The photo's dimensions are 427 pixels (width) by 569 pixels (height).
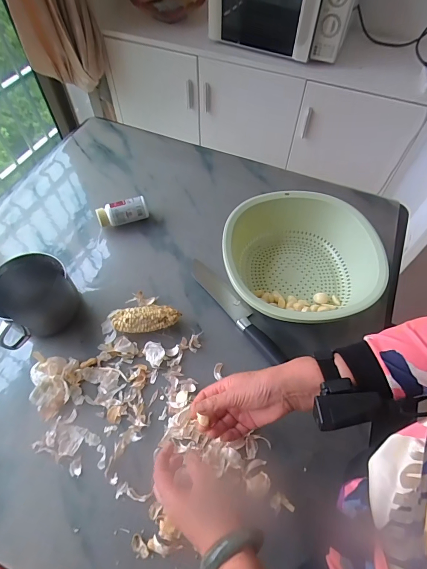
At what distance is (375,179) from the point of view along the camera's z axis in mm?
1435

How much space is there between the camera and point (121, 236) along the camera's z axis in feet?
2.394

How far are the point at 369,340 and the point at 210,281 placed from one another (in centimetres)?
35.2

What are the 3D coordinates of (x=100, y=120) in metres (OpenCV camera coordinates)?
(-0.337, -0.488, 0.969)

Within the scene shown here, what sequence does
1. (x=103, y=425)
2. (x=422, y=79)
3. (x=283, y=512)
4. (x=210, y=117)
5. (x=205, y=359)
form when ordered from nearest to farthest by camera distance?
(x=283, y=512)
(x=103, y=425)
(x=205, y=359)
(x=422, y=79)
(x=210, y=117)

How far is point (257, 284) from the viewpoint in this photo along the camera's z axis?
65.9 centimetres

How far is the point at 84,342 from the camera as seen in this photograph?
631 millimetres

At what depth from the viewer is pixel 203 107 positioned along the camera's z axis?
1.359 metres

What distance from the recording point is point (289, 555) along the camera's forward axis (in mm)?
431

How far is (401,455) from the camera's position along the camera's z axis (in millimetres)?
298

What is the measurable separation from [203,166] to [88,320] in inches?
20.14

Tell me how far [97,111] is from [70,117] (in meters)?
0.163

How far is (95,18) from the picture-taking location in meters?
1.311

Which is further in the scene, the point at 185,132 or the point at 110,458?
the point at 185,132

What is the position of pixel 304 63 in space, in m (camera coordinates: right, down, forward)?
(0.303, -0.740, 1.091)

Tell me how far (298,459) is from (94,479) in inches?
12.09

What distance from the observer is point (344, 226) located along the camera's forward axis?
0.680 m

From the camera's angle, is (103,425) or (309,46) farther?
(309,46)

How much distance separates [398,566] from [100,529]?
0.387 metres

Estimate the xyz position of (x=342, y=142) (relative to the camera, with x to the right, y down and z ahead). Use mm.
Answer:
(503, -555, 1275)

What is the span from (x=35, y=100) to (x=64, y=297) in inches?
56.75

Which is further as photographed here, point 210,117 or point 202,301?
point 210,117

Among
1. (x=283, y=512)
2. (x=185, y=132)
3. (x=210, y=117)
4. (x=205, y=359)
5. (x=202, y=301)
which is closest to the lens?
(x=283, y=512)
